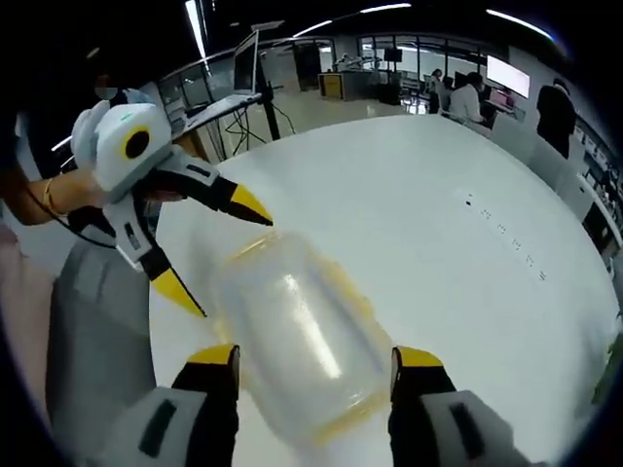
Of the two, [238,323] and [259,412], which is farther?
[238,323]

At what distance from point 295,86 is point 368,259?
578.9 centimetres

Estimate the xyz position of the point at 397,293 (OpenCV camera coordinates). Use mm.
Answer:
(98, 52, 219)

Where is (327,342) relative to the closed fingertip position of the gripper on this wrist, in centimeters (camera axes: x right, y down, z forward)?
(0.4, 4.2, 6.8)

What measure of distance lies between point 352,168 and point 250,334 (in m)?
0.353

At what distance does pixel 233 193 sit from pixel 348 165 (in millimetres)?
299

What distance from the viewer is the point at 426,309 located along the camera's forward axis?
20.0 centimetres

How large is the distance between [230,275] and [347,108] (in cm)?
365.5

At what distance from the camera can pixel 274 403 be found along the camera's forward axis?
0.159 metres

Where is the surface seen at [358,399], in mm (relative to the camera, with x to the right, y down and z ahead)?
(44, 145, 154)

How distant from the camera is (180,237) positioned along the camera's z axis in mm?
326

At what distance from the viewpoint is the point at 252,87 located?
449 mm

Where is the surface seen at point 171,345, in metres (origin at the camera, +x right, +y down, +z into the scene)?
(-0.186, 0.128, 0.200)

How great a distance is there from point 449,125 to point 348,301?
2.892 ft

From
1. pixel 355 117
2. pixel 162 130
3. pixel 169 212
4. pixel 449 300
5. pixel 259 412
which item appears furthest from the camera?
pixel 355 117

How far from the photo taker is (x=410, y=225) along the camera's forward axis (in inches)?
11.04

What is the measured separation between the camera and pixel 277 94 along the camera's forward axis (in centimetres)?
438.9

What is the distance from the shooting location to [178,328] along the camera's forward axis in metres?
0.215

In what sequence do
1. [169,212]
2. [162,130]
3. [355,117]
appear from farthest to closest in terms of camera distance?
1. [355,117]
2. [169,212]
3. [162,130]

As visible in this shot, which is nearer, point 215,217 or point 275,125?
point 215,217

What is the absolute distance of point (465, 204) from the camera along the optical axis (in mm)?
297

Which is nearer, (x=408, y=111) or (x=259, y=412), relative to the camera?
(x=259, y=412)

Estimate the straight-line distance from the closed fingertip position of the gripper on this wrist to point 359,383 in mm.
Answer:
91

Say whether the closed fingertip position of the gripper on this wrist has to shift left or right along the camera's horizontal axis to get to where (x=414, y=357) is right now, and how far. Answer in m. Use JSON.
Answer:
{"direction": "right", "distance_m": 0.038}

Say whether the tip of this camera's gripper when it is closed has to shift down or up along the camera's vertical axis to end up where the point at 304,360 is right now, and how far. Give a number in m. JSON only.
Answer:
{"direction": "down", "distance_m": 0.058}

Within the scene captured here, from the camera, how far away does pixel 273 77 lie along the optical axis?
376.2 cm

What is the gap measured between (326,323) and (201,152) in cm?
196.8
